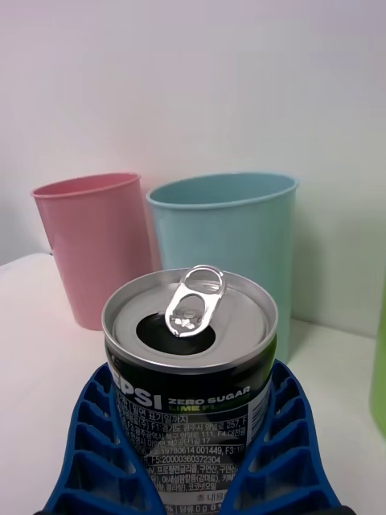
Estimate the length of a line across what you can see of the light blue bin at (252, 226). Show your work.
Real size ≈ 14.2 cm
Edge pixels: (162, 262), (291, 267)
Size in the image = √((291 − 162)² + (267 − 262)²) = 129 px
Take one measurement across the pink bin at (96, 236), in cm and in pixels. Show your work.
Real size ≈ 14.3 cm
Edge pixels: (56, 262), (146, 231)
Size in the image = √((146 − 56)² + (262 − 231)²) = 95 px
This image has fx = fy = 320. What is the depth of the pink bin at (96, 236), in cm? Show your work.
Depth = focal length × real size ÷ size in the image = 320 × 14.3 ÷ 95 = 48.2 cm
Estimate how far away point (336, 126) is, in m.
0.348
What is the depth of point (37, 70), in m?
0.588
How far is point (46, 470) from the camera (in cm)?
30.2
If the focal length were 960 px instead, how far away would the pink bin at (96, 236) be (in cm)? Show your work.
Depth = focal length × real size ÷ size in the image = 960 × 14.3 ÷ 95 = 144.5 cm
